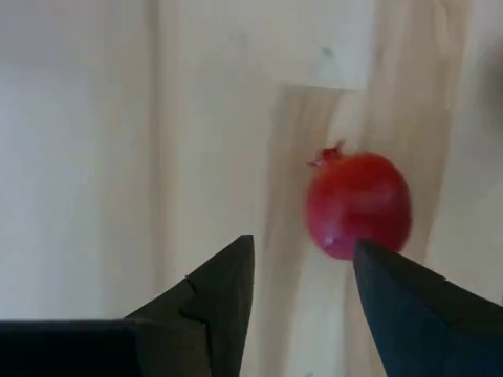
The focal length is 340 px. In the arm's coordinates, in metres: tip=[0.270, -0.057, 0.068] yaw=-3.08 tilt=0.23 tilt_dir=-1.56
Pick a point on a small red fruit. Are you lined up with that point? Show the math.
Small red fruit: at (358, 199)
Spot straight below the gripper: (293, 214)
Gap right in the picture ≈ 0.023 m
Gap up in the picture ≈ 0.014 m
Picture right, in the arm's axes = (cos(yaw), sin(yaw)) = (cos(-3.08), sin(-3.08)) = (-0.998, -0.062)
Picture up, in the arm's axes = (-sin(yaw), cos(yaw)) = (0.062, -0.998)
Move = gap right × picture right + gap up × picture up = 0.023 × (-0.998, -0.062) + 0.014 × (0.062, -0.998) = (-0.022, -0.015) m
Goal = tip + move = (0.270, -0.057) + (-0.022, -0.015) = (0.248, -0.072) m
Distance to move = √((-0.022)² + (-0.015)²) = 0.027 m
Lined up (within 0.02 m)? 0.027 ≥ 0.02, so no
